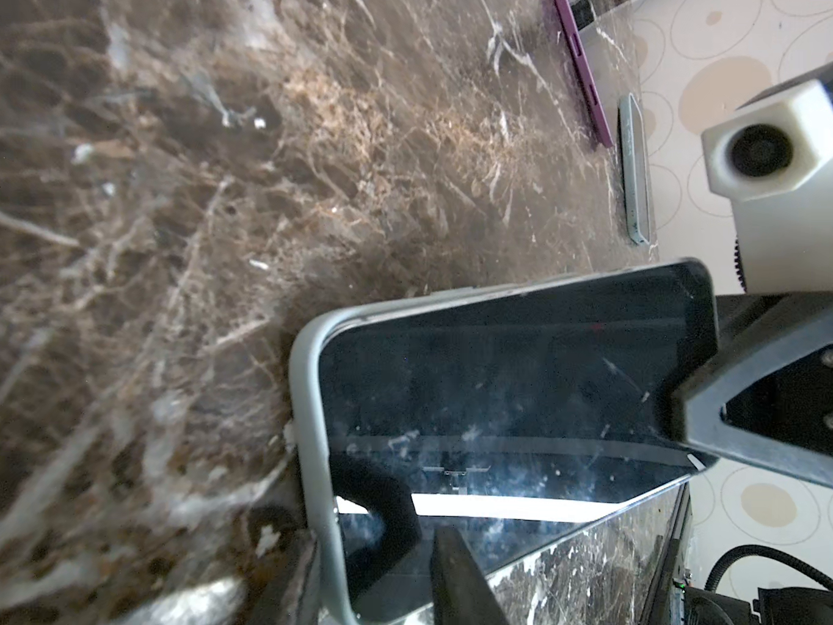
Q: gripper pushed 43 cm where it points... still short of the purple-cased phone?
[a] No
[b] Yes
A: a
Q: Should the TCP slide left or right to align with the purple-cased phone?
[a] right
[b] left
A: a
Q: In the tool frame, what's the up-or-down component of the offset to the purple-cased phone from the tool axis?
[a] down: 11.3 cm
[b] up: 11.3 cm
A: b
